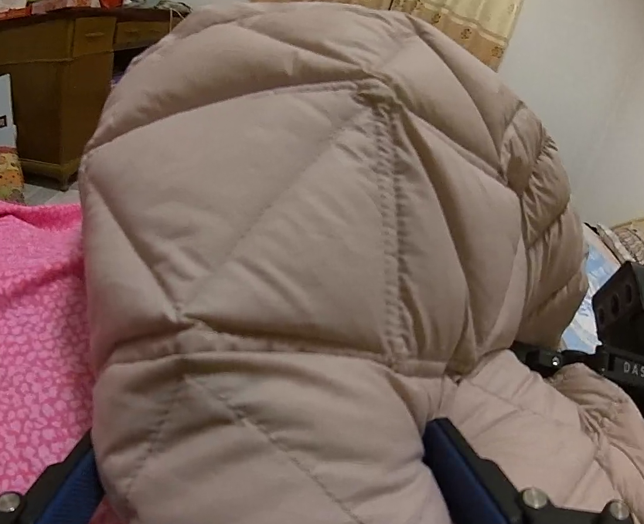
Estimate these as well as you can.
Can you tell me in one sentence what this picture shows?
A puffy quilted beige garment or cover fills most of the view between dark gripper parts, with patterned fabric, a wooden desk and a curtain in the room behind it.
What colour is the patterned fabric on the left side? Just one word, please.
Pink
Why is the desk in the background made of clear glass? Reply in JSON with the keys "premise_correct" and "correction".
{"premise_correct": false, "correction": "The desk in the background is not clear glass; it looks like brown wood."}
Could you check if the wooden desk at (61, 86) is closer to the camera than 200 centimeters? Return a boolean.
true
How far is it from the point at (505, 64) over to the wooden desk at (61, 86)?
213 centimeters
